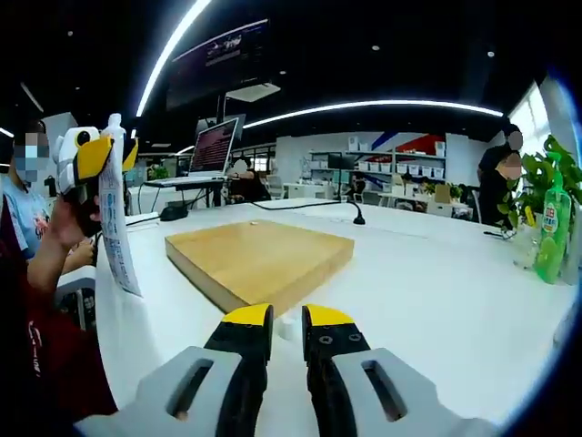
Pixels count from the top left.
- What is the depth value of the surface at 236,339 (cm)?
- The surface at 236,339 sits about 6.7 cm away.
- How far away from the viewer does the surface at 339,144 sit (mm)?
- Roughly 5114 mm.
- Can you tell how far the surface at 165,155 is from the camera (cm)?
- Roughly 457.3 cm.
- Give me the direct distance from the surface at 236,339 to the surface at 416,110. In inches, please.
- About 202.5 in, straight-line.
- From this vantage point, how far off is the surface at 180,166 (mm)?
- That's 4592 mm.
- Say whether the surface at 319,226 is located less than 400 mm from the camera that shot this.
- nope
